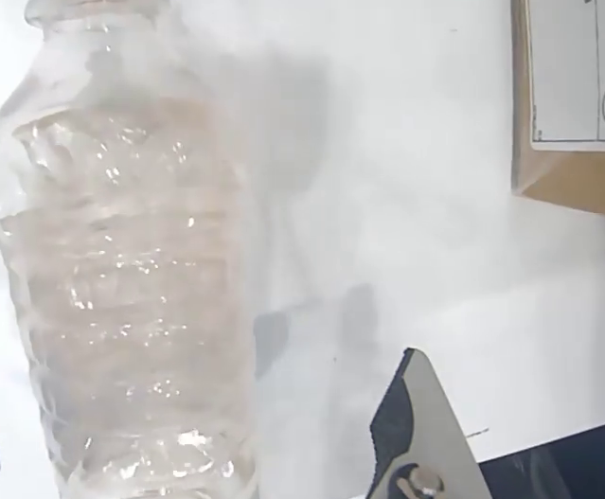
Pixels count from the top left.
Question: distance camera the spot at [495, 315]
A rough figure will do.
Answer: 19 centimetres

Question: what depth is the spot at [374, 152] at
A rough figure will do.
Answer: 16 centimetres

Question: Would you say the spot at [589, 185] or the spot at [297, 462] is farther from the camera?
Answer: the spot at [297, 462]

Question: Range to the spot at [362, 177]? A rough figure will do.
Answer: 16 centimetres

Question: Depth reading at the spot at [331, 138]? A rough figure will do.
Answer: 16 centimetres

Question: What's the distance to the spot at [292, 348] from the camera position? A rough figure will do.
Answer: 17 centimetres

